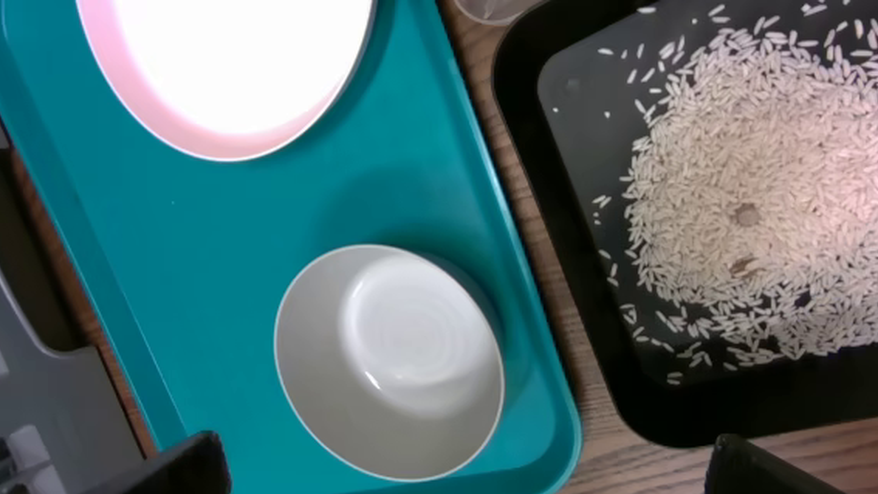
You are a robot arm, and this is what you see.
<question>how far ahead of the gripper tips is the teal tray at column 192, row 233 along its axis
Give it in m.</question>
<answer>0.228 meters along the approach axis.</answer>
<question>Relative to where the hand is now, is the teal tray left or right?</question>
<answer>I'd say left.</answer>
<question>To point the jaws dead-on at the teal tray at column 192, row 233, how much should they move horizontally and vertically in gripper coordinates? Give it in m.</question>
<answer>Move the gripper 0.175 meters left and 0.036 meters down.</answer>
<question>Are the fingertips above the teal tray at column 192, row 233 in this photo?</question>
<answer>No.</answer>
